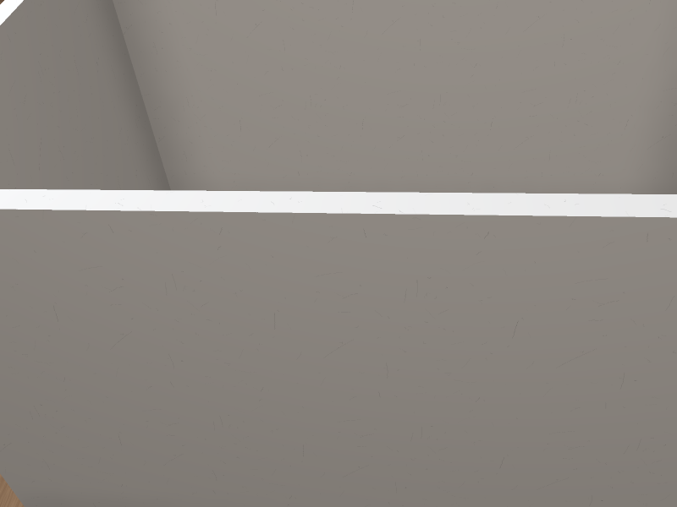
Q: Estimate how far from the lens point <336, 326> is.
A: 27 cm.
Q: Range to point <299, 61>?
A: 48 cm.
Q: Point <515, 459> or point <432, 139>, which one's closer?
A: Point <515, 459>.
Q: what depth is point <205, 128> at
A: 53 cm.
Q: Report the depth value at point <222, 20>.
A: 47 cm.
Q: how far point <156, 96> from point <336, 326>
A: 30 cm.
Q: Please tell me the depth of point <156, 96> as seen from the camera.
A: 52 cm.
